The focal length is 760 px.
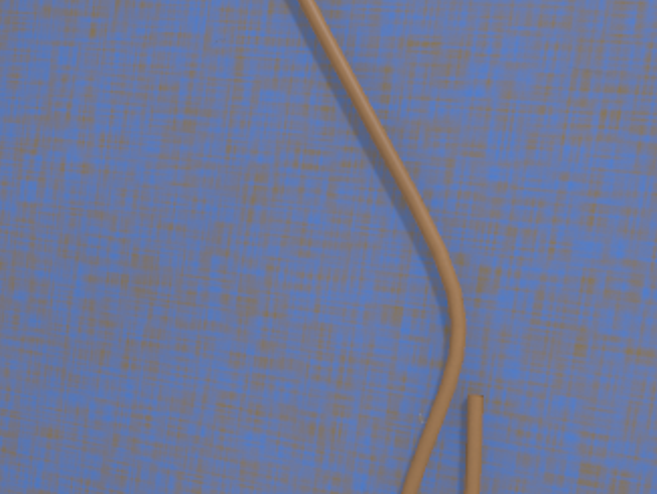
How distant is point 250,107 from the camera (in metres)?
0.213

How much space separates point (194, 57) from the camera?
217 mm

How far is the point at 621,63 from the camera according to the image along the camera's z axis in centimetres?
19.7

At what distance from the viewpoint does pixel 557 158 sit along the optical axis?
0.650 feet

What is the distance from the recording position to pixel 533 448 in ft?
0.639

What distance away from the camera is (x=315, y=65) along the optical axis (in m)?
0.210
